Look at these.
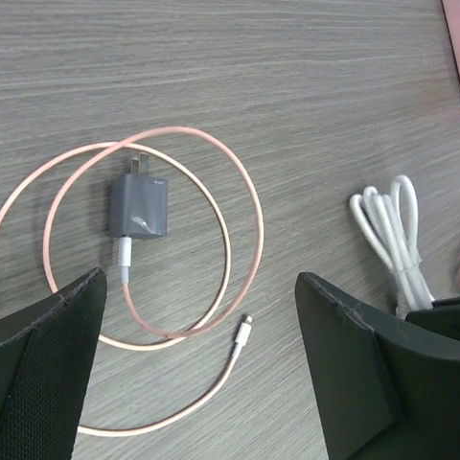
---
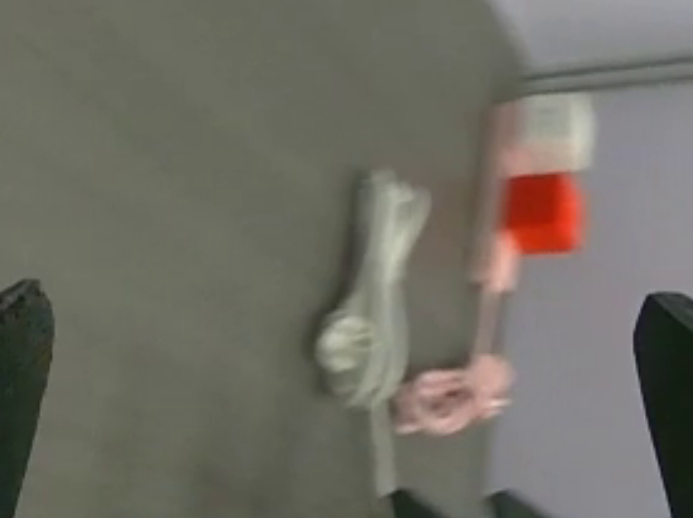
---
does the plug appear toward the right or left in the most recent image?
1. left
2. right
2.
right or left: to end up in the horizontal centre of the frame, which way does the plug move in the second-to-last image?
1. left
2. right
2.
